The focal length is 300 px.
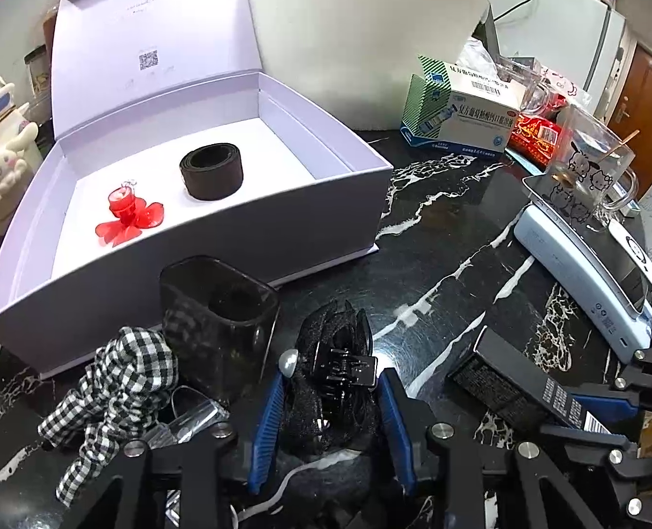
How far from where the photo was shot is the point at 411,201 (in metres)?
0.214

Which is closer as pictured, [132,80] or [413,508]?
[413,508]

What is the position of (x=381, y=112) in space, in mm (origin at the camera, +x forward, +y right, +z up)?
(277, 56, 159)

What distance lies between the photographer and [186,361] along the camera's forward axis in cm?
9.9

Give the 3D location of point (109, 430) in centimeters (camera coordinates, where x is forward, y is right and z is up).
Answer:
(7.6, -8.2, -5.9)

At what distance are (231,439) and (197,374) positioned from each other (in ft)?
0.132

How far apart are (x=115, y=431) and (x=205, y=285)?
0.068 meters

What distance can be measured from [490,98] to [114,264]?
1.068 ft

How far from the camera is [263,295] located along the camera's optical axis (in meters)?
0.106

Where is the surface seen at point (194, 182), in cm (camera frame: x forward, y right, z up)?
(18.3, -8.8, 5.8)

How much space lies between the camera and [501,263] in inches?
7.14

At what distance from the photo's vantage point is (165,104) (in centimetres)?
23.0

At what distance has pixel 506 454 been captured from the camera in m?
0.060

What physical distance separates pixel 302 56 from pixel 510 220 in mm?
242

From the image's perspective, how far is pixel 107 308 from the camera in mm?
106

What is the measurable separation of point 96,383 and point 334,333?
10.3cm

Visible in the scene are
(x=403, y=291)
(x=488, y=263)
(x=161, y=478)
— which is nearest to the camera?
(x=161, y=478)

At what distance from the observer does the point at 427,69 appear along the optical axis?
22.3cm

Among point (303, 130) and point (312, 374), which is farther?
point (303, 130)

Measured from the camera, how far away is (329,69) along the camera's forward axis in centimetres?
24.1

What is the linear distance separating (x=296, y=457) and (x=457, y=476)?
72 mm

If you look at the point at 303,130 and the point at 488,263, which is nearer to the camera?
the point at 488,263

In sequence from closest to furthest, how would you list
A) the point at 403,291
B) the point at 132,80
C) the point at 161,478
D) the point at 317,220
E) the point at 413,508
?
the point at 161,478 < the point at 413,508 < the point at 317,220 < the point at 403,291 < the point at 132,80
